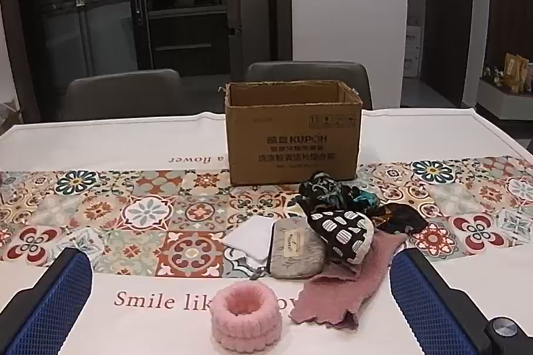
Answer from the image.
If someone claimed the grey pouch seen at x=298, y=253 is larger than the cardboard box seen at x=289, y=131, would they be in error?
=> yes
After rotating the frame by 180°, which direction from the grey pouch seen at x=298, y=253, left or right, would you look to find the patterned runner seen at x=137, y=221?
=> right
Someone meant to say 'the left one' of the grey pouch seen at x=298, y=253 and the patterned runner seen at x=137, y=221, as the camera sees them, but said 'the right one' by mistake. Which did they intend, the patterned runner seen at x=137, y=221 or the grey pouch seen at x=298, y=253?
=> the patterned runner
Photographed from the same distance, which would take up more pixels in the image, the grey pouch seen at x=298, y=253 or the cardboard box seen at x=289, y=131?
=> the cardboard box
